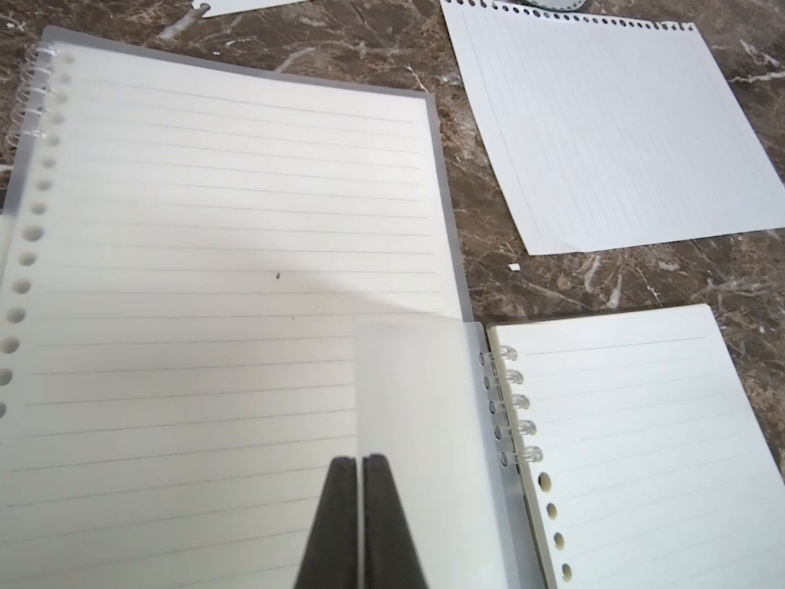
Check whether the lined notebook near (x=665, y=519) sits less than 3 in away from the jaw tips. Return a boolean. False
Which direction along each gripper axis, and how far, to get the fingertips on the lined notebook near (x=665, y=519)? Right: 5.4 in, down: 3.9 in, forward: 2.0 in
